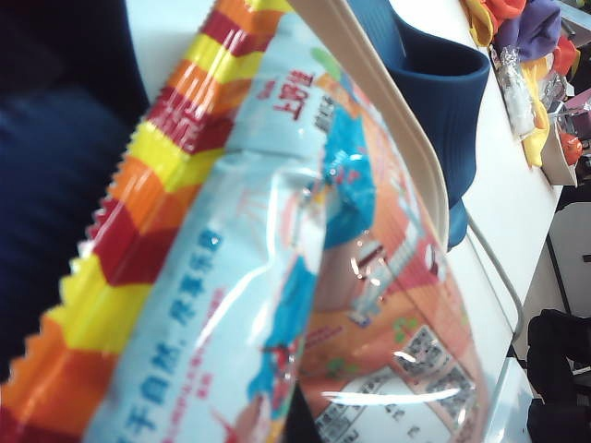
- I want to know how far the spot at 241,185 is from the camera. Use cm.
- Roughly 7.5 cm.
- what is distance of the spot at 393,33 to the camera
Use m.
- The depth is 0.314 m.
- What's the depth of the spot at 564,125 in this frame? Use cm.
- Estimated at 107.7 cm.
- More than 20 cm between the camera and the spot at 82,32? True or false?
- false
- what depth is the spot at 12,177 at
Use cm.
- Roughly 10.2 cm from the viewpoint.
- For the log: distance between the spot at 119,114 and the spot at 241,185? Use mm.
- Around 72 mm, point to point.
